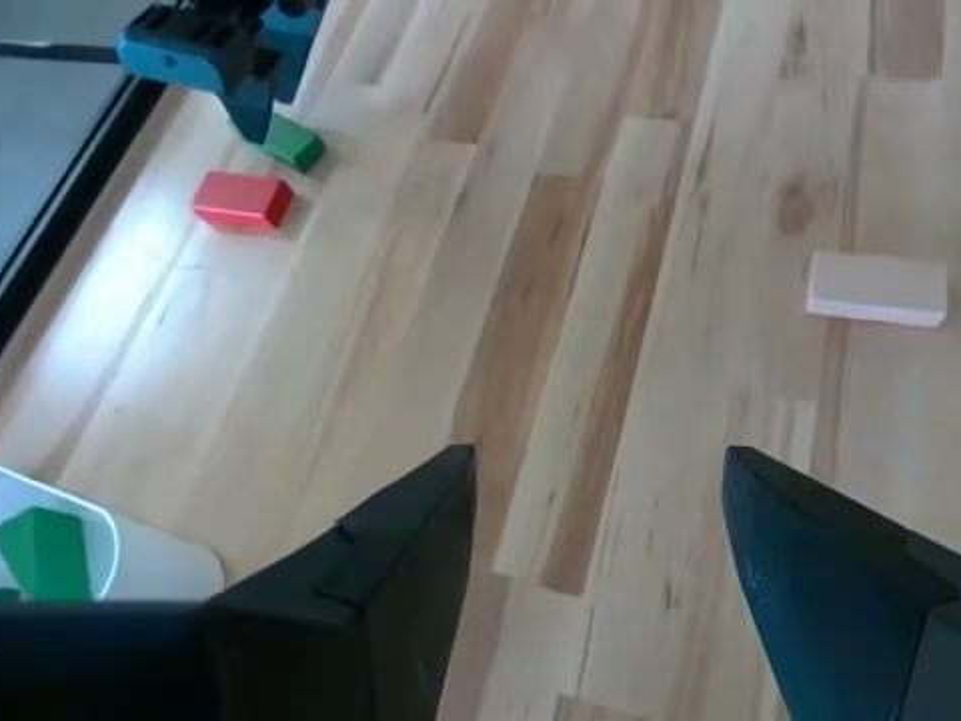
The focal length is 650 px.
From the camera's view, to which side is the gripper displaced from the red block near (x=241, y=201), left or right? right
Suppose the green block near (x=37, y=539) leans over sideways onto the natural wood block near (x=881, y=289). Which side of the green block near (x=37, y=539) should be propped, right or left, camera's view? right
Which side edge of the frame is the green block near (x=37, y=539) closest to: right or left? left
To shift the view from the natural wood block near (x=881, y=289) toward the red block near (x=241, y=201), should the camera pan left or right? left
